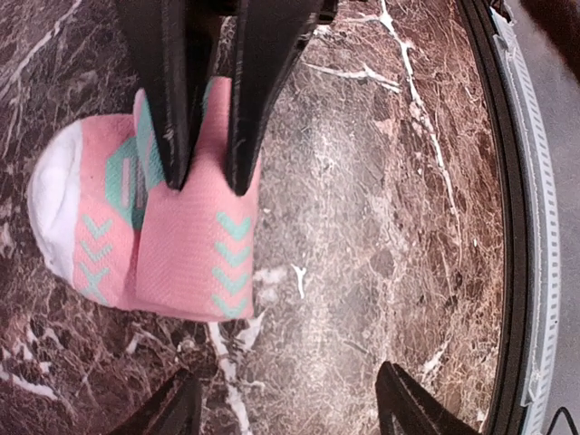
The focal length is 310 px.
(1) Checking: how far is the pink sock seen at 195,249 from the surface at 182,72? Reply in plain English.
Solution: Looks like 5.5 centimeters.
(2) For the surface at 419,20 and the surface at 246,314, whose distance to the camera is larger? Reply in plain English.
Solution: Looks like the surface at 419,20.
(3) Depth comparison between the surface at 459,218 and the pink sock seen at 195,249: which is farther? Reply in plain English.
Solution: The surface at 459,218 sits farther back.
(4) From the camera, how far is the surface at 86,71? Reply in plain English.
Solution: Its depth is about 13.0 centimeters.
